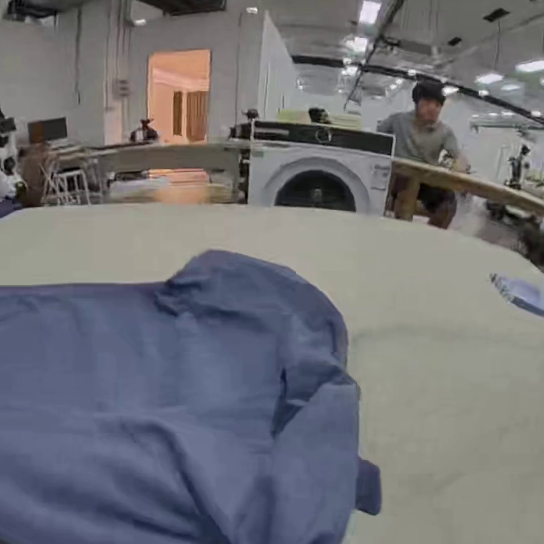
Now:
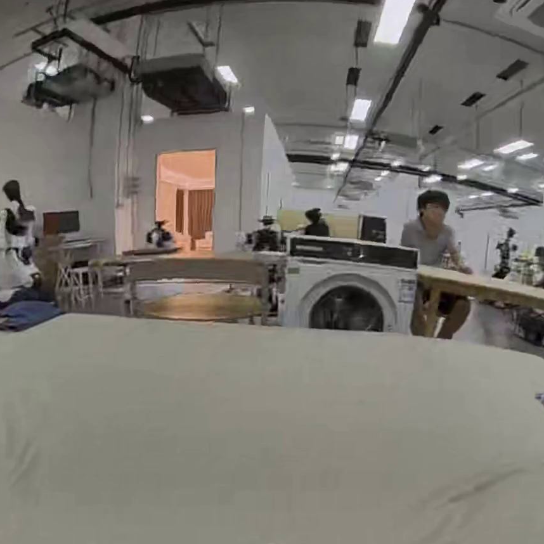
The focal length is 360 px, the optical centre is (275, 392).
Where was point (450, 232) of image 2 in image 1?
[449, 133]
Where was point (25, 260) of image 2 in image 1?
[8, 170]
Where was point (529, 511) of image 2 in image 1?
[416, 373]
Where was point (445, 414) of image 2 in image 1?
[358, 275]
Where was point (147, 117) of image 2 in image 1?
[137, 20]
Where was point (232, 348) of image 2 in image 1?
[161, 220]
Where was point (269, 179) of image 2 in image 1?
[268, 78]
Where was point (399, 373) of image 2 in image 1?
[329, 239]
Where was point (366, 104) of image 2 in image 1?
[375, 7]
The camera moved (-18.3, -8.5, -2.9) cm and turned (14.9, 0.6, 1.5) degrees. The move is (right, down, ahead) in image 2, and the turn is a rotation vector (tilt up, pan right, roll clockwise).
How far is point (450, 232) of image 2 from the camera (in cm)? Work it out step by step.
In image 1: (449, 133)
Lens distortion: too large to triangulate
Depth by eye ≈ 223.4 cm
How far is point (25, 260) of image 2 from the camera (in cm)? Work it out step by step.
In image 1: (8, 170)
Lens distortion: too large to triangulate
Depth by eye ≈ 310.5 cm
